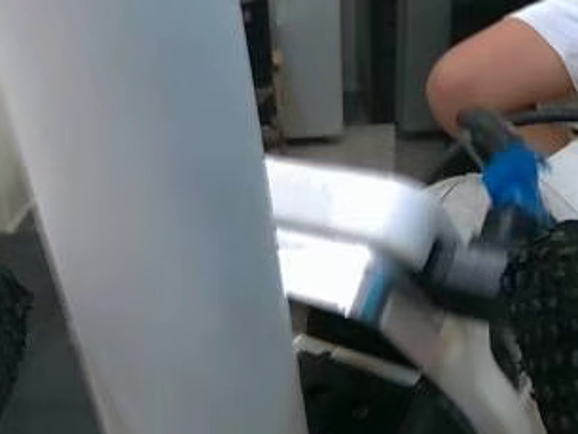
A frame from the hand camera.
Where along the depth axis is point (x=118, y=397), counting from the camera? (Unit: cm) 9.9cm
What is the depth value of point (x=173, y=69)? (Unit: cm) 7.6cm
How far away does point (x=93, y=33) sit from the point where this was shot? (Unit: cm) 7.2cm
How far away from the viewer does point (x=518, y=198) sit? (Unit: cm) 14.0cm
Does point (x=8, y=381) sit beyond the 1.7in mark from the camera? yes
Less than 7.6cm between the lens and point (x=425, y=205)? no
